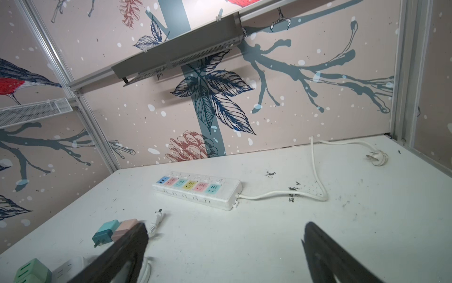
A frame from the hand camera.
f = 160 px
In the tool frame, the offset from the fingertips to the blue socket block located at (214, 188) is 25 mm left, 207 mm down and 256 mm forward.
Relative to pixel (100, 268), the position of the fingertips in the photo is higher.
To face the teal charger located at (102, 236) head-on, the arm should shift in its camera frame down.
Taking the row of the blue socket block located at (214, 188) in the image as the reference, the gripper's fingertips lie below it.
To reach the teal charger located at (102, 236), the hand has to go left.
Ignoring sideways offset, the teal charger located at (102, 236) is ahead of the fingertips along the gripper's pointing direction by 183 mm.
